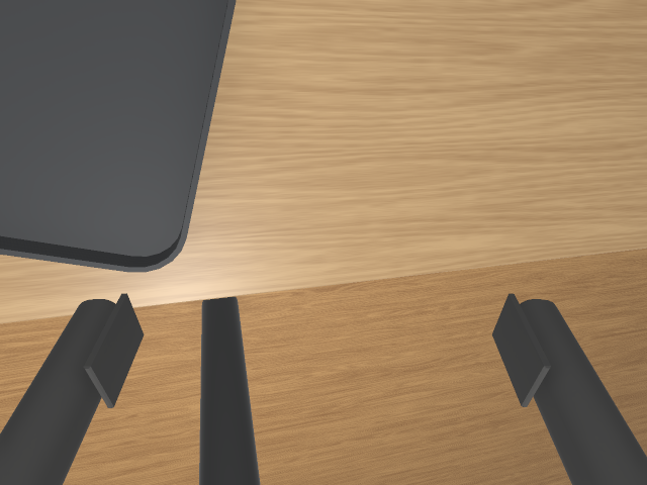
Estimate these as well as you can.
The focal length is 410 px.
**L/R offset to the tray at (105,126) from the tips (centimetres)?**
left by 12.7cm

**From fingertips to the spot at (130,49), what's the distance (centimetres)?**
21.5cm

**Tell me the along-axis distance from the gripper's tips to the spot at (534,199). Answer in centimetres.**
23.4cm

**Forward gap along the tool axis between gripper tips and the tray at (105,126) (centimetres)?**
17.2cm

